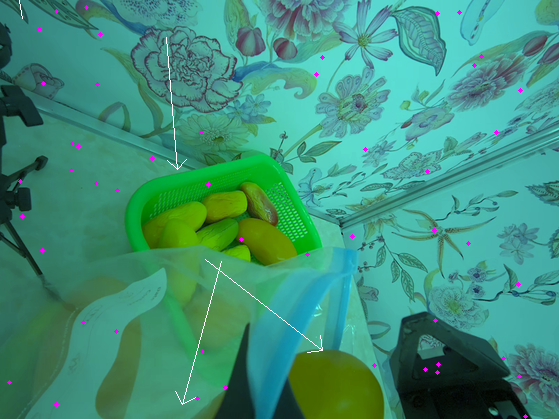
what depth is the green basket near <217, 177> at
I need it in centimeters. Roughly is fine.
40
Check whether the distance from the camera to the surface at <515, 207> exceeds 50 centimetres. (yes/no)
yes
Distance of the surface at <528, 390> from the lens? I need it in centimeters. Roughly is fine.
60
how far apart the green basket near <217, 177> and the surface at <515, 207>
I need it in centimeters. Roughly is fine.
78
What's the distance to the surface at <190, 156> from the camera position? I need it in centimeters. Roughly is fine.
50
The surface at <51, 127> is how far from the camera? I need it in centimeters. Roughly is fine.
30
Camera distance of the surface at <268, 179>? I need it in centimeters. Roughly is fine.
53
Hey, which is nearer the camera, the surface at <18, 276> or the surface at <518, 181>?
surface at <18, 276>
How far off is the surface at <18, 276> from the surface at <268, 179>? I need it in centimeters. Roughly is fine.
42
